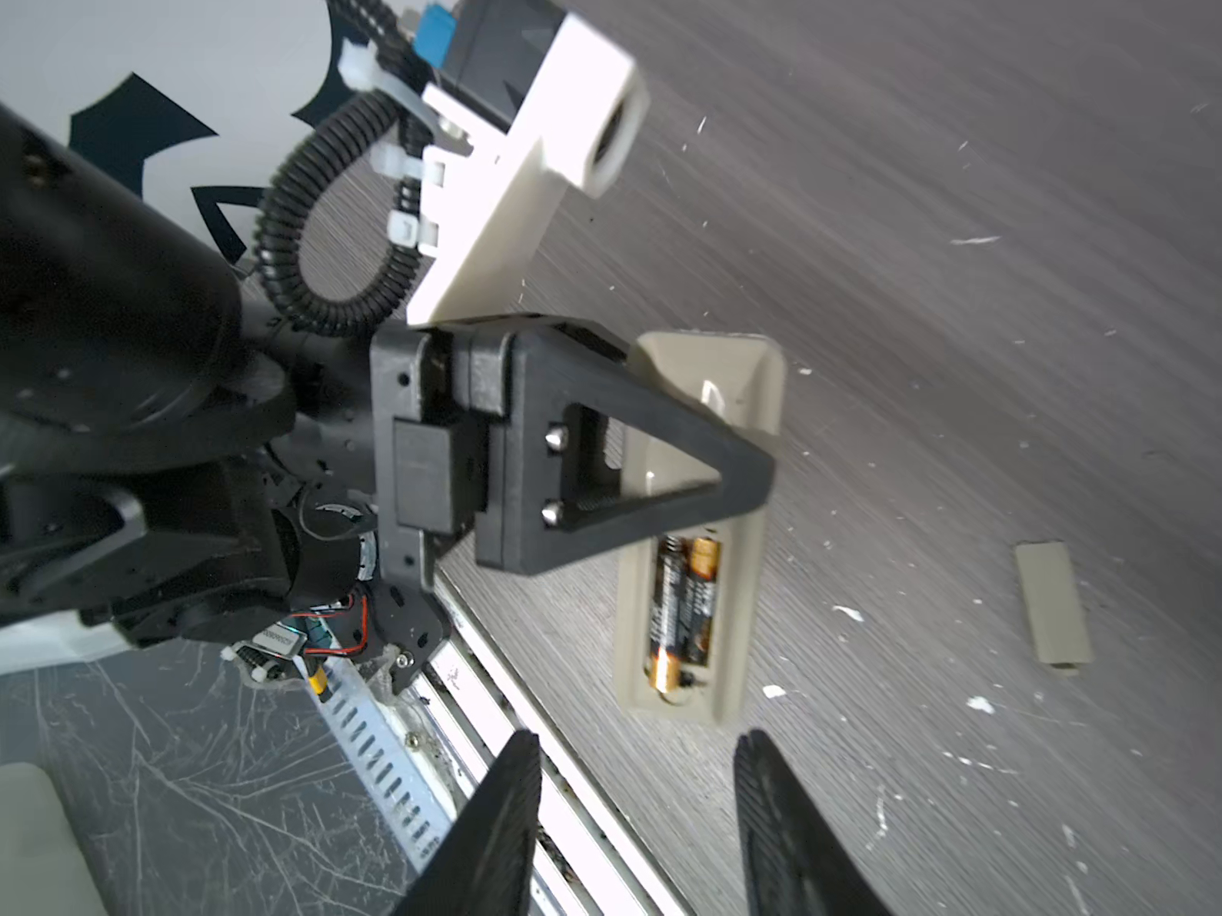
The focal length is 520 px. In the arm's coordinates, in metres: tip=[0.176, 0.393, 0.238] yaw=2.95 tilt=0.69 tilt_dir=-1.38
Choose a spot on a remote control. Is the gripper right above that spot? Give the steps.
Remote control: at (737, 632)
Spot straight below the gripper: (712, 659)
Gap right in the image: about 0.010 m
Gap up in the image: about 0.008 m
Image right, in the arm's axes = (cos(yaw), sin(yaw)) = (cos(2.95), sin(2.95)) = (-0.982, 0.190)
Image up, in the arm's axes = (-sin(yaw), cos(yaw)) = (-0.190, -0.982)
Move = gap right * image right + gap up * image up = 0.010 * (-0.982, 0.190) + 0.008 * (-0.190, -0.982) = (-0.011, -0.006) m
New position = tip + move = (0.176, 0.393) + (-0.011, -0.006) = (0.165, 0.387) m
Distance to move = sqrt((-0.011)^2 + (-0.006)^2) = 0.013 m
Lined up (within 0.02 m)? 0.013 < 0.02, so yes
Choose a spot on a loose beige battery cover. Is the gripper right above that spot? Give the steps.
Loose beige battery cover: at (1053, 605)
Spot straight below the gripper: (712, 659)
Gap right in the image: about 0.155 m
Gap up in the image: about 0.007 m
Image right, in the arm's axes = (cos(yaw), sin(yaw)) = (cos(2.95), sin(2.95)) = (-0.982, 0.190)
Image up, in the arm's axes = (-sin(yaw), cos(yaw)) = (-0.190, -0.982)
Move = gap right * image right + gap up * image up = 0.155 * (-0.982, 0.190) + 0.007 * (-0.190, -0.982) = (-0.154, 0.023) m
New position = tip + move = (0.176, 0.393) + (-0.154, 0.023) = (0.022, 0.416) m
Distance to move = sqrt((-0.154)^2 + 0.023^2) = 0.156 m
Lined up (within 0.02 m)? 0.156 >= 0.02, so no
